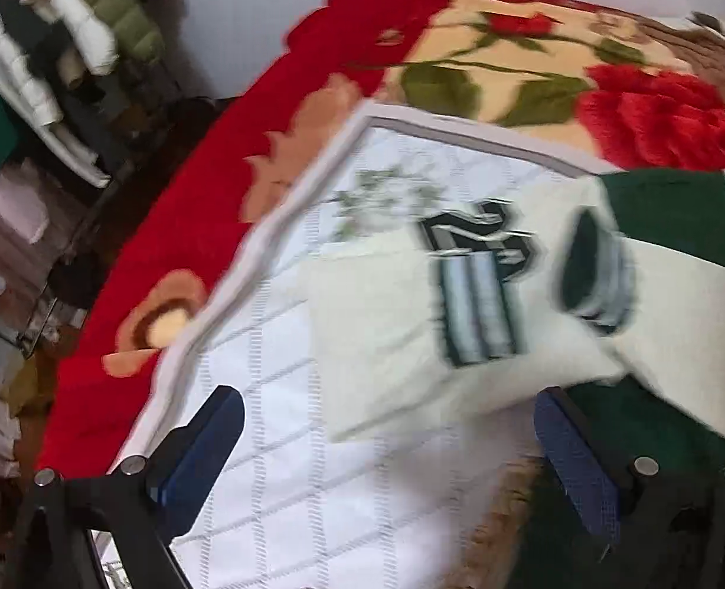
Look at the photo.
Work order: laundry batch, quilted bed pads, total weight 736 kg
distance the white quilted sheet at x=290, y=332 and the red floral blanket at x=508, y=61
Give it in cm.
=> Looks like 58.8 cm.
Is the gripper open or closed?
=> It's open
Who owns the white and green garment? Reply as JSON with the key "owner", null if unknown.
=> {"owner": null}
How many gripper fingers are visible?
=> Two fingers
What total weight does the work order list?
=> The work order lists a total weight of 736 kg.
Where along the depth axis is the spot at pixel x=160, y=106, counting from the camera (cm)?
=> About 142.7 cm from the camera.
